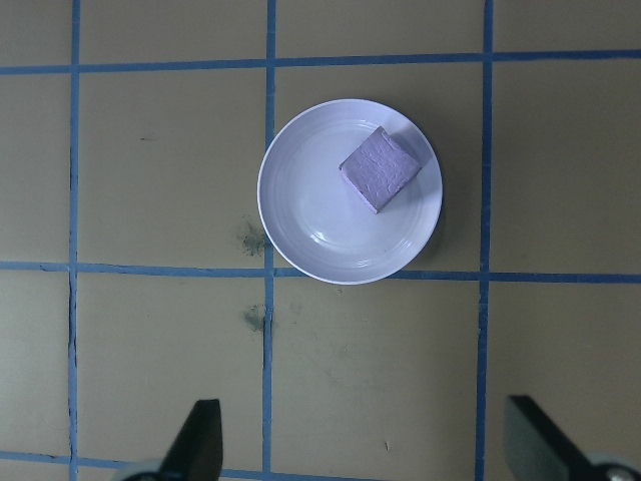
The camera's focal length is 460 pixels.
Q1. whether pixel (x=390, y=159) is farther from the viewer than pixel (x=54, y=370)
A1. Nope

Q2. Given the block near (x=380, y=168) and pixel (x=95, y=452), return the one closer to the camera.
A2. The block near (x=380, y=168)

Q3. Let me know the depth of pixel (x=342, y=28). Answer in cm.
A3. 51.9 centimeters

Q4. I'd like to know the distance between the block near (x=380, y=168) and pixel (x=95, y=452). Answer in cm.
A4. 48.0 centimeters

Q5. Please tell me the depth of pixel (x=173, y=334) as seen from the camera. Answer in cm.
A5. 54.7 centimeters

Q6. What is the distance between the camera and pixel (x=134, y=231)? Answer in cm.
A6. 54.9 centimeters

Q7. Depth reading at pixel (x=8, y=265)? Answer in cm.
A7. 56.8 centimeters

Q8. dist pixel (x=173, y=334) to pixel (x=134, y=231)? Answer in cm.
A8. 13.0 centimeters

